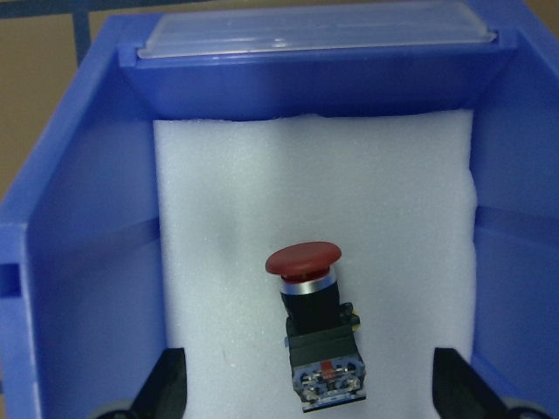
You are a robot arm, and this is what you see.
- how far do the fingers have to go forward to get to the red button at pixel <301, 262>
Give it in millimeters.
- Approx. 33 mm.
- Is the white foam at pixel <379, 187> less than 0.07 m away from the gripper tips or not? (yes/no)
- No.
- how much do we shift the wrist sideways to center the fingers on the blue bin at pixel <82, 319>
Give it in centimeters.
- Left 8.4 cm.
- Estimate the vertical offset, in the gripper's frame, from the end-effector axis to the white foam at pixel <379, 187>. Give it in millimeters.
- Up 63 mm.
